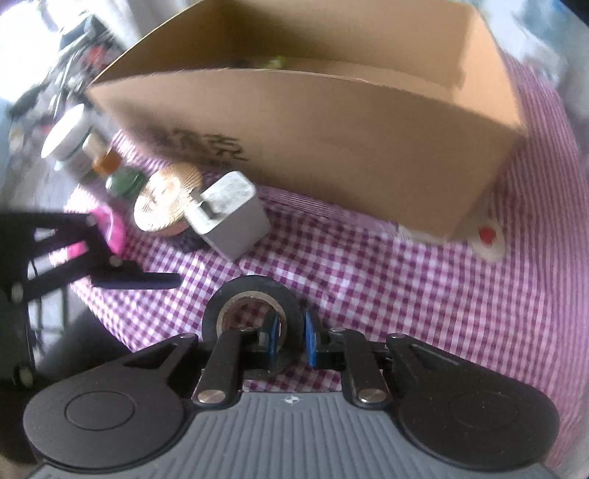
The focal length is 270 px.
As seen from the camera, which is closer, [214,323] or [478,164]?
[478,164]

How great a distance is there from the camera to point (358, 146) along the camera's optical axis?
127mm

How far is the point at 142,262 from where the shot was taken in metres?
0.20

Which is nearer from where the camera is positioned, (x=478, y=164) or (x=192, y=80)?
(x=478, y=164)

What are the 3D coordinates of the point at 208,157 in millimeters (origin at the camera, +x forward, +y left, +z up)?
(201, 67, 72)

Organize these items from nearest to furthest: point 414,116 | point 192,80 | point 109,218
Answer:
point 414,116 → point 192,80 → point 109,218

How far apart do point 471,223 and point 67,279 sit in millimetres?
289

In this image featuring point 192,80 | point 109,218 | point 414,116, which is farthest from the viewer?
point 109,218

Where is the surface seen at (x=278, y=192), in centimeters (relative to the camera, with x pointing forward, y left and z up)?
(20.3, 1.1, 4.2)

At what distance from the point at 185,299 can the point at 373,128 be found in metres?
0.16

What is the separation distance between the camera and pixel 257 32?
0.858 ft

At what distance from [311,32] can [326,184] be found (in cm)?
21.9

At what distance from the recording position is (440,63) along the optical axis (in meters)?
0.21

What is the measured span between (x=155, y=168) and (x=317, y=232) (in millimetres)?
178

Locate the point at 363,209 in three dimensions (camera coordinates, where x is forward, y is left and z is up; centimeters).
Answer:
(17.9, -4.8, 2.6)

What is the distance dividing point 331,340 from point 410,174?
0.09 meters

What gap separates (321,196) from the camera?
0.617 ft

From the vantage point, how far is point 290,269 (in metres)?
0.18

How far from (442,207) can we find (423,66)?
0.666ft

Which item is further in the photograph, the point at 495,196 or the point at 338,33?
the point at 338,33

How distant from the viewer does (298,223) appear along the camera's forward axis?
0.627 ft

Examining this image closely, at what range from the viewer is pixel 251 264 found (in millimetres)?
186

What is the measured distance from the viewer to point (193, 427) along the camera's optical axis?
43mm
